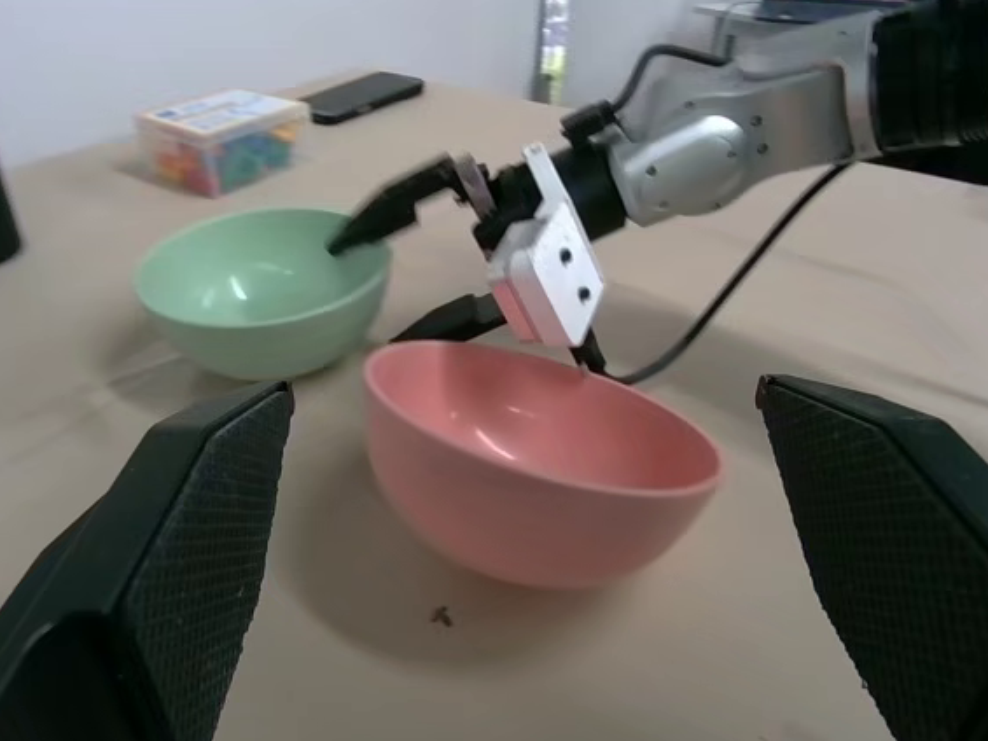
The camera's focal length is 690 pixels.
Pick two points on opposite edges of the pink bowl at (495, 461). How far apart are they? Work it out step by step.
Actual size ≈ 11.7 cm
Edges: (369, 430), (698, 513)
Apparent size = √((698 − 369)² + (513 − 430)²) = 339 px
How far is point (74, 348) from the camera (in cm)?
41.6
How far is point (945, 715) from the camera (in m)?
0.065
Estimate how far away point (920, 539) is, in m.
0.067
